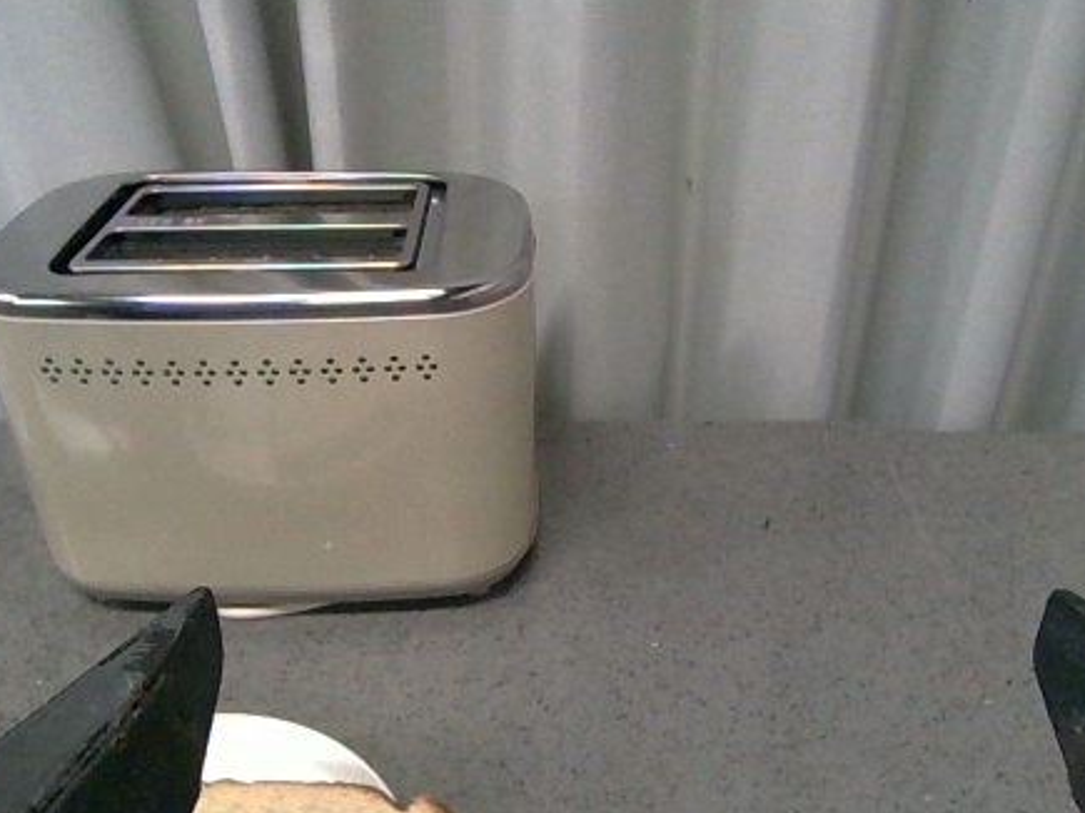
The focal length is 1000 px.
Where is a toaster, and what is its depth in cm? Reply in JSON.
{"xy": [263, 375], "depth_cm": 41.8}
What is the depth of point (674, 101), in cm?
59.3
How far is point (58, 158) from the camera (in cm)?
56.7
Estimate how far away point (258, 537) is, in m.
0.466
